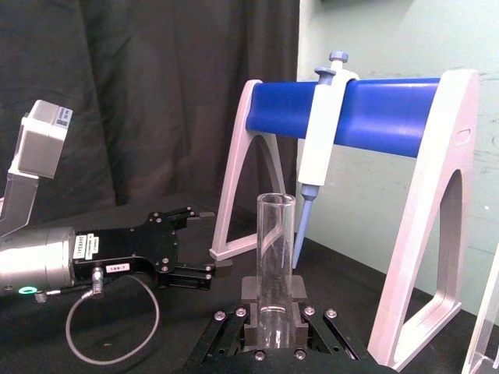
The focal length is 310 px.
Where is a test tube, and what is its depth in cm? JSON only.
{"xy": [276, 206], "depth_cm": 12.7}
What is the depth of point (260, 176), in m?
0.910
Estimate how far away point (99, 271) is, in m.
0.285
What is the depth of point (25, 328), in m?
0.360
